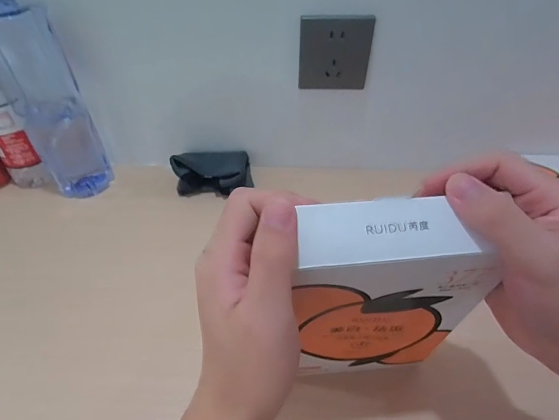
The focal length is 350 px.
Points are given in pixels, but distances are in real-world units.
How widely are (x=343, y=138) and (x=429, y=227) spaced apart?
365mm

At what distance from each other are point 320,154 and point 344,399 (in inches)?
13.64

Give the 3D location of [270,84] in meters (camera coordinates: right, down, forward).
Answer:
(-0.014, -0.192, 0.528)

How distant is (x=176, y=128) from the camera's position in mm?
540

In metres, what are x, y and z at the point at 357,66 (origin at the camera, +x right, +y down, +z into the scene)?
(0.098, -0.179, 0.432)

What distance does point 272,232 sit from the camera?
160 mm

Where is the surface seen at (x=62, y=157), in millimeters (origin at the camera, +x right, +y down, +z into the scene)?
(-293, -71, 466)

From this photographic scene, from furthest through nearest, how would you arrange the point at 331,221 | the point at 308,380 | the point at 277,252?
the point at 308,380
the point at 331,221
the point at 277,252

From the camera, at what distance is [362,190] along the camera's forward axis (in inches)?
20.85

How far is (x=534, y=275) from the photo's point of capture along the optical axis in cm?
16.2

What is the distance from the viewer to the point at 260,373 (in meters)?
0.160

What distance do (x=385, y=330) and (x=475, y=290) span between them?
72 millimetres

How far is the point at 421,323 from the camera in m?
0.251

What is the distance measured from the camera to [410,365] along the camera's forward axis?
13.03 inches

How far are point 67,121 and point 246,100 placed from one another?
248 millimetres

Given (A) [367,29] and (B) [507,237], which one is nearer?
(B) [507,237]

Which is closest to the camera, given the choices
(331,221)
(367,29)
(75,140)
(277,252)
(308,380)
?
(277,252)

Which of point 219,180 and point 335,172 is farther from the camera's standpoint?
point 335,172

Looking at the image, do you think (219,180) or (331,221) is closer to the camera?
(331,221)

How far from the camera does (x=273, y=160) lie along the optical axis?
1.843 feet

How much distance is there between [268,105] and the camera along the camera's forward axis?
0.540 metres

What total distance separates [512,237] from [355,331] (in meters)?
0.131

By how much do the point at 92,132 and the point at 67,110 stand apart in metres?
0.039
